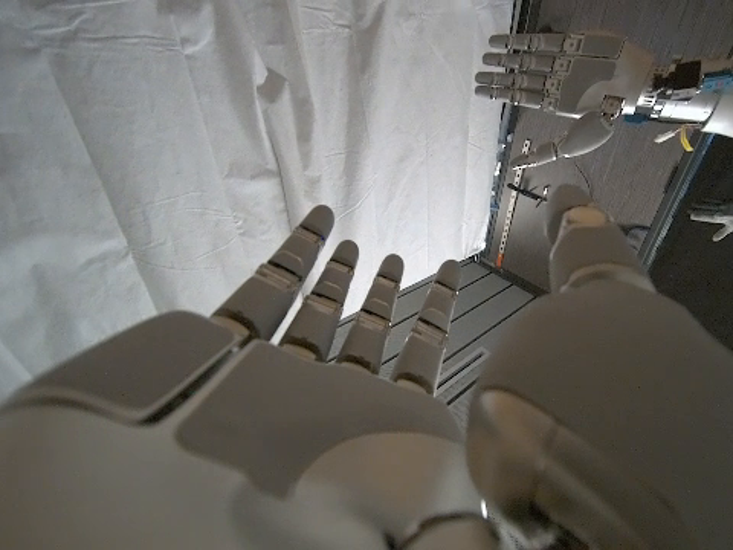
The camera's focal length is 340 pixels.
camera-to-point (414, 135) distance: 97 centimeters.
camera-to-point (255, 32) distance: 67 centimeters.
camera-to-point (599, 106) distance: 39 centimeters.
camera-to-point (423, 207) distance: 111 centimeters.
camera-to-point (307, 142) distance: 79 centimeters.
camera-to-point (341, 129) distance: 85 centimeters.
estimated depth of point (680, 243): 159 centimeters.
